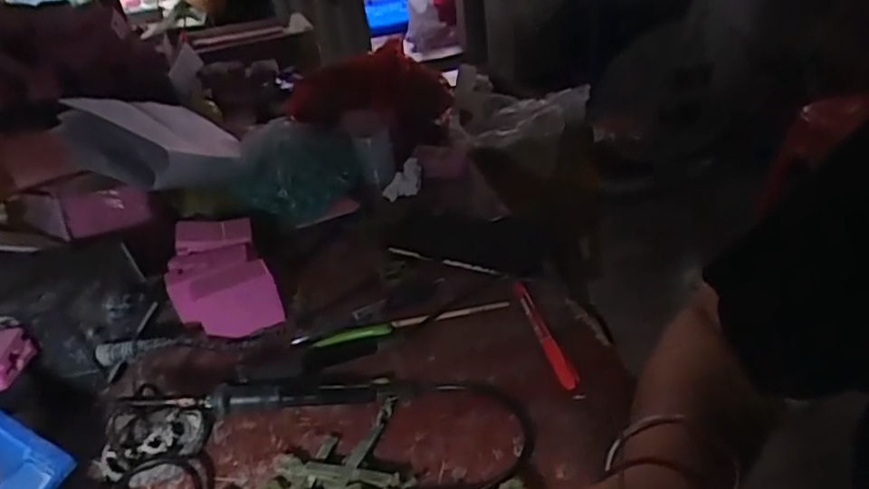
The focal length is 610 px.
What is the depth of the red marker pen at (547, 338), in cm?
48.9
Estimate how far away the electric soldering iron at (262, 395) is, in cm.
44.0
